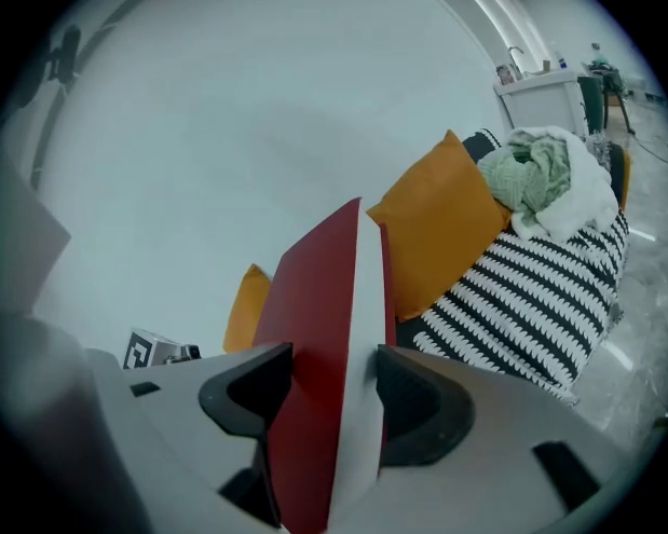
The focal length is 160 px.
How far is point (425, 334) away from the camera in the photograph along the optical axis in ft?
1.373

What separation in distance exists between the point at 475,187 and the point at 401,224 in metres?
0.270

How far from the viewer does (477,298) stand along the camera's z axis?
36.9cm

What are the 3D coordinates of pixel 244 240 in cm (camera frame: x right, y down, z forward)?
(-31.2, -9.4, 52.8)

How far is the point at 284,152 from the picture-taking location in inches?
17.57

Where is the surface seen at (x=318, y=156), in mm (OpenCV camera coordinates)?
(-51, -356, 470)

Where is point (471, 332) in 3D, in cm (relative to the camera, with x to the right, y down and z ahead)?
(35.5, 17.1, 33.0)

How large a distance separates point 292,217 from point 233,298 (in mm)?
400

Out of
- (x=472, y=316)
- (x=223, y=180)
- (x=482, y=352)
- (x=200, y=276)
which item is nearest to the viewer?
(x=482, y=352)

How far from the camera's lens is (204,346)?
2.139ft

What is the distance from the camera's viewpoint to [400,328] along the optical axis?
0.495m

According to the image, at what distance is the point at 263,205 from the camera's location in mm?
499

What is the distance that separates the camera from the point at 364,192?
53.8 centimetres

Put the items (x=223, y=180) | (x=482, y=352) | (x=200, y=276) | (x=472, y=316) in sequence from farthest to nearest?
(x=200, y=276)
(x=223, y=180)
(x=472, y=316)
(x=482, y=352)

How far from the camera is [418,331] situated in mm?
443

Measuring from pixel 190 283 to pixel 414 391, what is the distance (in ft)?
2.536

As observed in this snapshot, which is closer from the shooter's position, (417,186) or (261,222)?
(417,186)

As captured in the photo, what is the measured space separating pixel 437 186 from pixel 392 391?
1.525 feet

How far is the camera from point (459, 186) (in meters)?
0.351

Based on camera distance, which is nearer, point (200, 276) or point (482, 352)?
point (482, 352)

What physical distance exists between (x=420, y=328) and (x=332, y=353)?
1.548 ft

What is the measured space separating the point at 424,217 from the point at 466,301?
0.278m

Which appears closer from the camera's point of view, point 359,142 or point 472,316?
point 472,316
